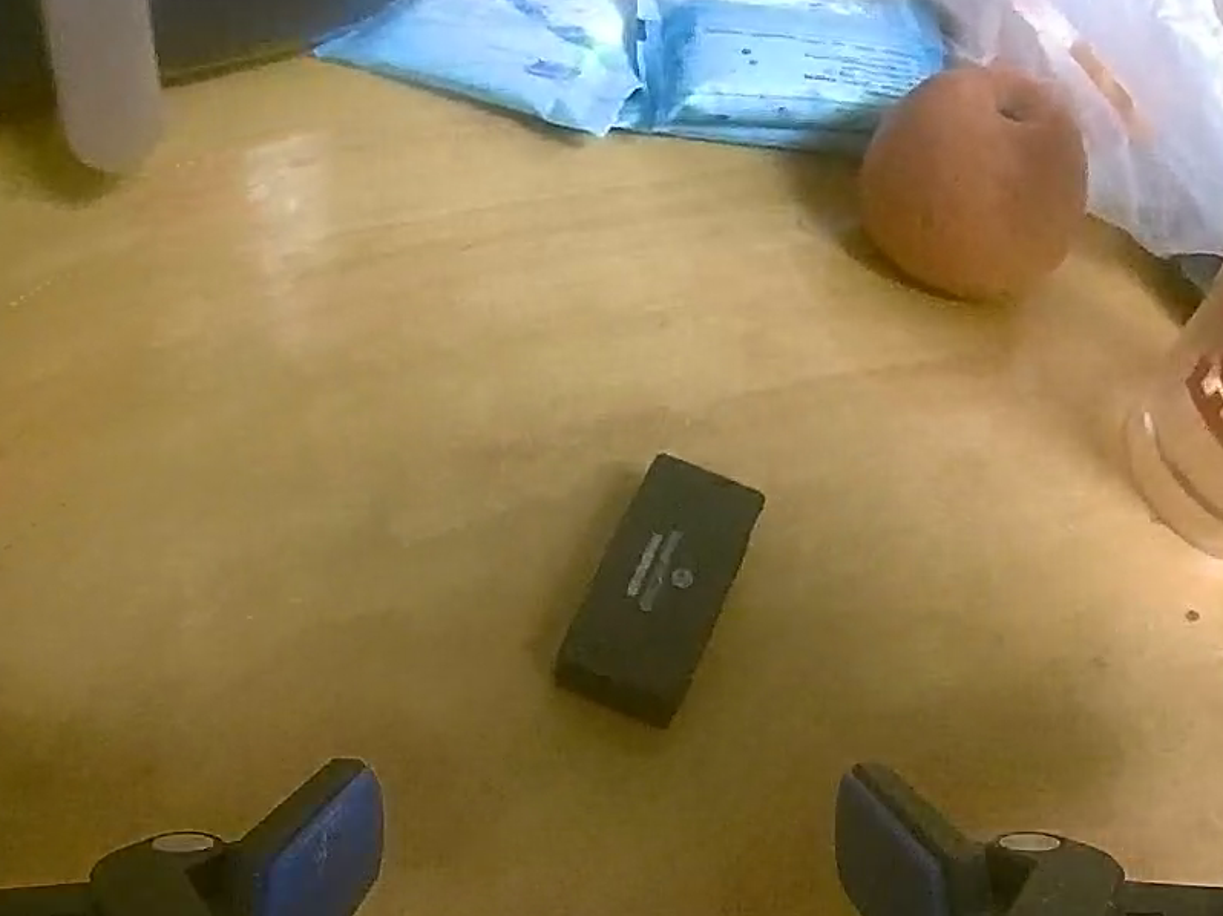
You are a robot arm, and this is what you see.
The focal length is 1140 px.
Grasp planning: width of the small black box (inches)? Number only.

1.2

